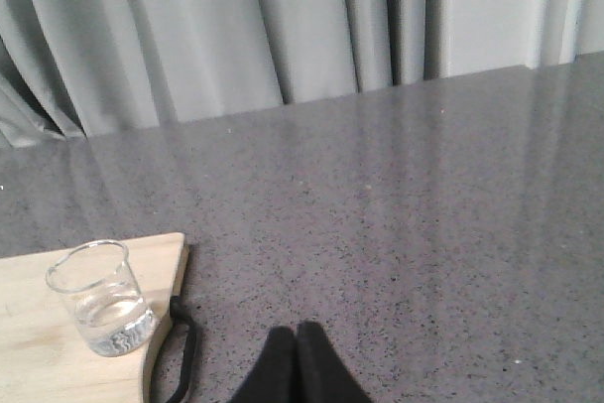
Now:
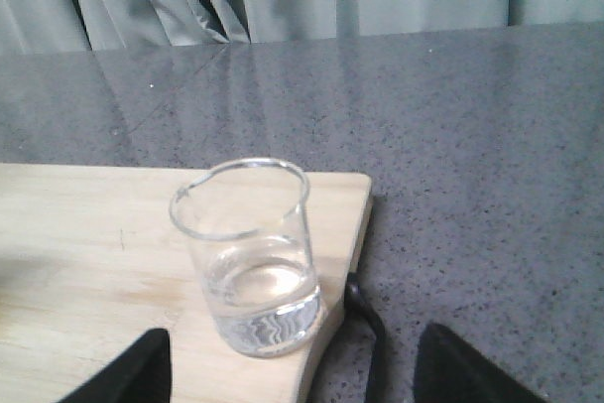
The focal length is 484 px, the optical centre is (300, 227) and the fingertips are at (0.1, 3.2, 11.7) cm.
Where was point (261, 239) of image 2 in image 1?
[106, 287]
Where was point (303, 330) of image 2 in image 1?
[143, 334]
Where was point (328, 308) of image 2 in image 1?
[159, 319]
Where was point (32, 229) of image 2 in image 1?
out of view
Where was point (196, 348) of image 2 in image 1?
[77, 361]
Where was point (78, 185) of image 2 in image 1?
out of view
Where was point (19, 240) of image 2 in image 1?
out of view
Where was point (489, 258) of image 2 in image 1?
[259, 269]
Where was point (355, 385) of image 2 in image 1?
[181, 358]
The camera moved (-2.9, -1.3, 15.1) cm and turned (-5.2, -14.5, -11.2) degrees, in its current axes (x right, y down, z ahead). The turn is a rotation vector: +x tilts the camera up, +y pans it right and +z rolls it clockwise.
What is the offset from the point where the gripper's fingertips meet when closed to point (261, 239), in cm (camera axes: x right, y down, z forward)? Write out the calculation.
Same point in image 1: (106, 287)
Lens distortion: small, but there's too little parallax to triangulate reliably
Estimated depth ≈ 15.4 cm
Right of the camera = (x - centre x) * depth / focal length = (261 - 300) * 15.4 / 484 = -1.2 cm
Down from the camera = (y - centre y) * depth / focal length = (239 - 227) * 15.4 / 484 = 0.4 cm
Offset = (right, down, depth) - fingertips = (-1.2, 0.4, 15.4) - (0.1, 3.2, 11.7) = (-1.3, -2.8, 3.7) cm
Would the fingertips close on that exact spot? no
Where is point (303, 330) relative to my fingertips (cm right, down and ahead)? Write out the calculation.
Same point in image 1: (143, 334)
Lens distortion: small
With the camera's turn undone = (143, 334) rotated by (5.2, 14.5, 11.2) degrees = (259, 266)
Shift in y = 266 - 330 = -64 px
Pixels from centre = 266 - 227 = 39 px
Depth = (focal length * move down - pixels from centre * move ahead) / shift = (484 * (-1.3) - 39 * 15.1) / (-64) = (-629.2 - 588.9) / (-64) = -1218.1 / (-64) = 19.0 cm
Right of the camera = (x - centre x) * depth / focal length = (303 - 300) * 19.0 / 484 = 0.1 cm
Down from the camera = (y - centre y) * depth / focal length = (330 - 227) * 19.0 / 484 = 4.0 cm
Offset = (right, down, depth) - fingertips = (0.1, 4.0, 19.0) - (0.1, 3.2, 11.7) = (0.0, 0.8, 7.3) cm
Would the fingertips close on that exact spot? no
